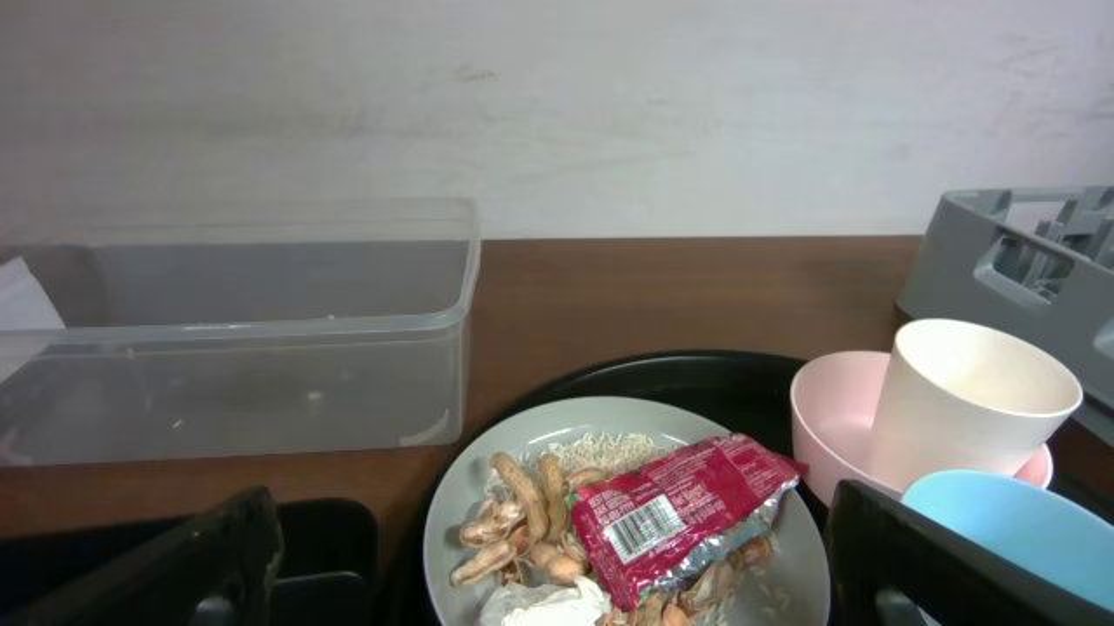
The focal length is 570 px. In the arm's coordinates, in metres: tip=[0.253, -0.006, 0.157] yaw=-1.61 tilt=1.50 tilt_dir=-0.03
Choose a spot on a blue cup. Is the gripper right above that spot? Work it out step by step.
Blue cup: at (1012, 515)
Going straight down, the gripper lands: below the image
Gap right in the image ~ 0.172 m
Gap up in the image ~ 0.081 m
Image right, in the arm's axes = (cos(yaw), sin(yaw)) = (cos(-1.61), sin(-1.61)) = (-0.039, -0.999)
Image up, in the arm's axes = (-sin(yaw), cos(yaw)) = (0.999, -0.039)
Move = gap right * image right + gap up * image up = 0.172 * (-0.039, -0.999) + 0.081 * (0.999, -0.039) = (0.074, -0.175) m
Target = tip + move = (0.253, -0.006) + (0.074, -0.175) = (0.327, -0.181) m
Distance to move = sqrt(0.074**2 + (-0.175)**2) = 0.190 m
Lined up (within 0.02 m)? 0.190 >= 0.02, so no
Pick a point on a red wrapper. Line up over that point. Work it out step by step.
Red wrapper: at (664, 519)
Going straight down, the gripper lands: below the image
Gap right in the image ~ 0.049 m
Gap up in the image ~ 0.106 m
Image right, in the arm's axes = (cos(yaw), sin(yaw)) = (cos(-1.61), sin(-1.61)) = (-0.039, -0.999)
Image up, in the arm's axes = (-sin(yaw), cos(yaw)) = (0.999, -0.039)
Move = gap right * image right + gap up * image up = 0.049 * (-0.039, -0.999) + 0.106 * (0.999, -0.039) = (0.104, -0.053) m
Target = tip + move = (0.253, -0.006) + (0.104, -0.053) = (0.357, -0.059) m
Distance to move = sqrt(0.104**2 + (-0.053)**2) = 0.117 m
Lined up to begin with (within 0.02 m)? 0.117 >= 0.02, so no
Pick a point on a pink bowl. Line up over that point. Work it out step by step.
Pink bowl: at (838, 383)
Going straight down, the gripper lands: below the image
Gap right in the image ~ 0.171 m
Gap up in the image ~ 0.212 m
Image right, in the arm's axes = (cos(yaw), sin(yaw)) = (cos(-1.61), sin(-1.61)) = (-0.039, -0.999)
Image up, in the arm's axes = (-sin(yaw), cos(yaw)) = (0.999, -0.039)
Move = gap right * image right + gap up * image up = 0.171 * (-0.039, -0.999) + 0.212 * (0.999, -0.039) = (0.205, -0.179) m
Target = tip + move = (0.253, -0.006) + (0.205, -0.179) = (0.458, -0.185) m
Distance to move = sqrt(0.205**2 + (-0.179)**2) = 0.272 m
Lined up to begin with (within 0.02 m)? 0.272 >= 0.02, so no
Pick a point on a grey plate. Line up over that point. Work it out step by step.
Grey plate: at (554, 423)
Going straight down, the gripper lands: below the image
Gap right in the image ~ -0.001 m
Gap up in the image ~ 0.195 m
Image right, in the arm's axes = (cos(yaw), sin(yaw)) = (cos(-1.61), sin(-1.61)) = (-0.039, -0.999)
Image up, in the arm's axes = (-sin(yaw), cos(yaw)) = (0.999, -0.039)
Move = gap right * image right + gap up * image up = -0.001 * (-0.039, -0.999) + 0.195 * (0.999, -0.039) = (0.195, -0.007) m
Target = tip + move = (0.253, -0.006) + (0.195, -0.007) = (0.448, -0.013) m
Distance to move = sqrt(0.195**2 + (-0.007)**2) = 0.195 m
Lined up to begin with (within 0.02 m)? 0.195 >= 0.02, so no
